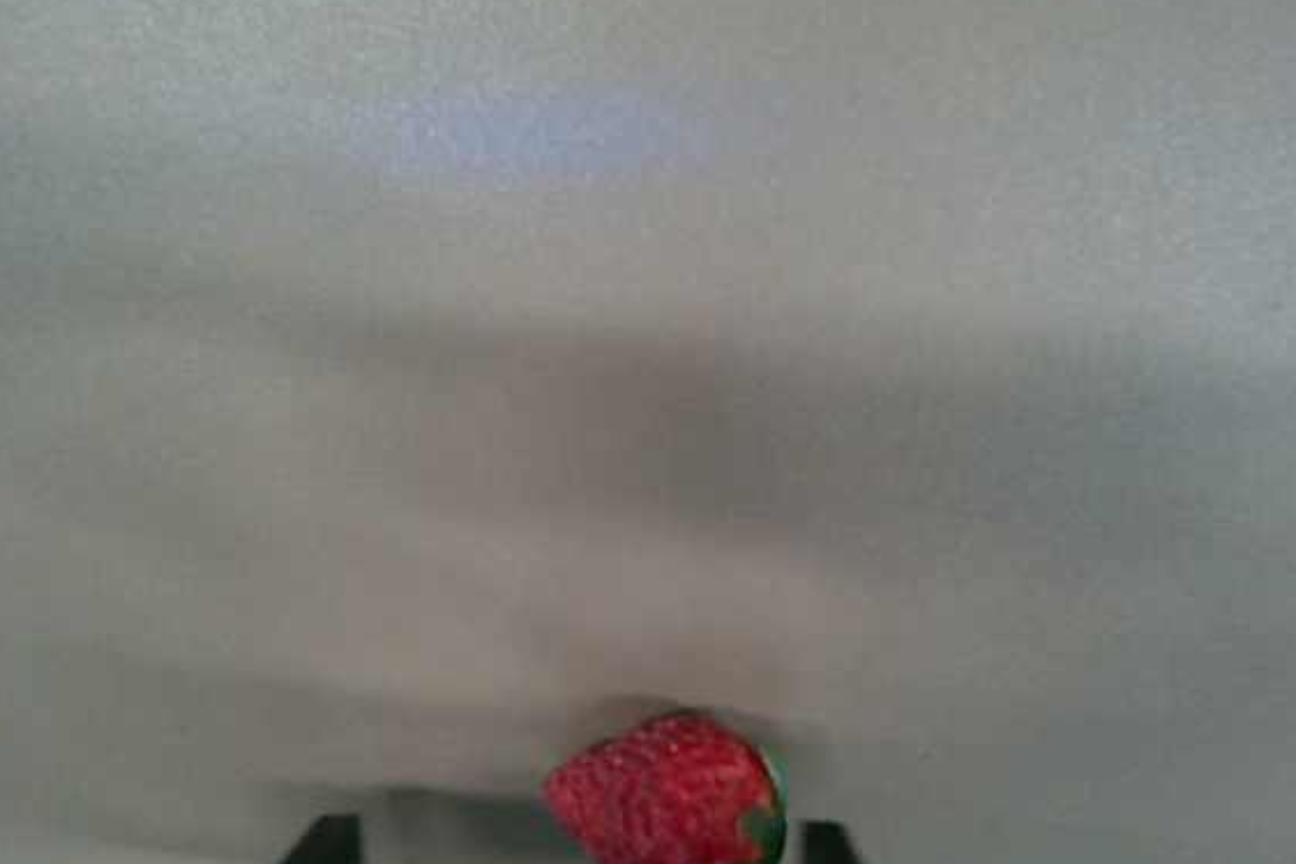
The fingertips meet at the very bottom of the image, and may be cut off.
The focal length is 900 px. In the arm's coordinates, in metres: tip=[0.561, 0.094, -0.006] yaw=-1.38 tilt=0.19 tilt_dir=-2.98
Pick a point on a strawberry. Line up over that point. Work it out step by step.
Strawberry: at (665, 809)
Where the gripper would land: (588, 851)
Offset right in the picture ≈ 0.014 m
Offset up in the picture ≈ 0.025 m
Picture right, in the arm's axes = (cos(yaw), sin(yaw)) = (cos(-1.38), sin(-1.38)) = (0.190, -0.982)
Picture up, in the arm's axes = (-sin(yaw), cos(yaw)) = (0.982, 0.190)
Move = offset right × picture right + offset up × picture up = 0.014 × (0.190, -0.982) + 0.025 × (0.982, 0.190) = (0.027, -0.009) m
Goal = tip + move = (0.561, 0.094) + (0.027, -0.009) = (0.588, 0.085) m
Length of the move = √(0.027² + (-0.009)²) = 0.028 m
Lined up to begin with (within 0.02 m)? 0.028 ≥ 0.02, so no
